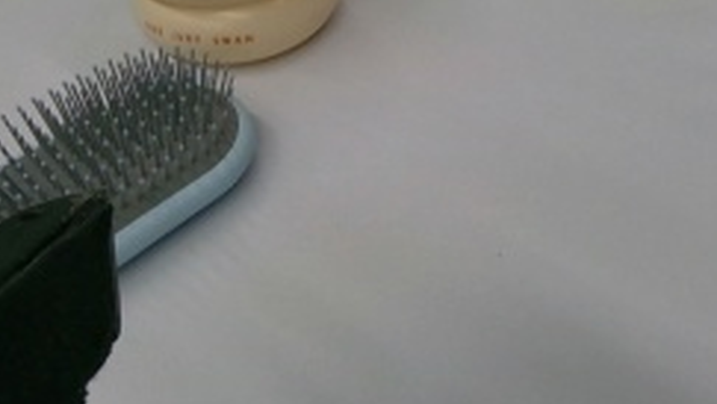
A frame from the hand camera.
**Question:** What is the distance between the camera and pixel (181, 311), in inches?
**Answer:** 9 in.

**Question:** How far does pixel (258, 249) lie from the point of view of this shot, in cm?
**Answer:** 24 cm.

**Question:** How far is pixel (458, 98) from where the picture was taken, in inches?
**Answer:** 11 in.

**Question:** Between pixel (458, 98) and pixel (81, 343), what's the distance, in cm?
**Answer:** 22 cm.

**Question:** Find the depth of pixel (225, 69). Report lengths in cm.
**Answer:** 30 cm.

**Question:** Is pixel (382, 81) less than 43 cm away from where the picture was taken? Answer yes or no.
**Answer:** Yes.

